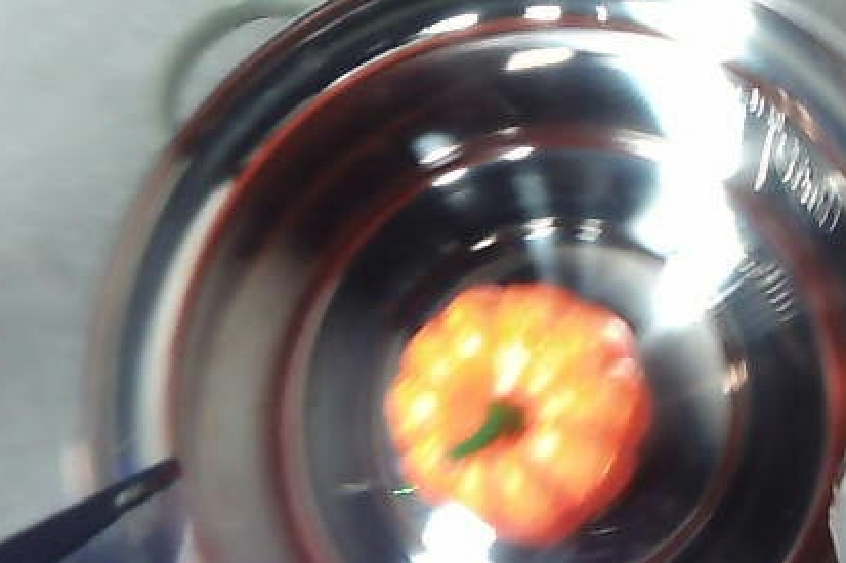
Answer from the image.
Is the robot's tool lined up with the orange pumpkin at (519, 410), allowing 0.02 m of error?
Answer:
no
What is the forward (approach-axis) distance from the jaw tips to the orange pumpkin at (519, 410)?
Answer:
about 11.9 cm
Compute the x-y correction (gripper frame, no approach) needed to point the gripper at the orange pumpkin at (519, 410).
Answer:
0.2 cm right; 5.1 cm down
